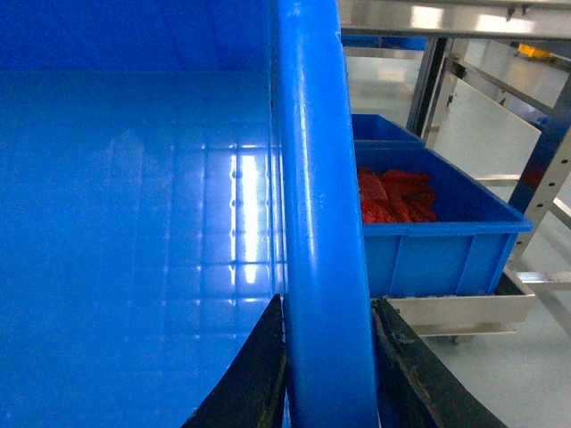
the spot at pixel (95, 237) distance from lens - 23.2 centimeters
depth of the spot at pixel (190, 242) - 23.2 centimeters
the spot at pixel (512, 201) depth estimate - 82.2 centimeters
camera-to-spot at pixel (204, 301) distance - 22.2 centimeters
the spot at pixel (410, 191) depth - 93.5 centimeters
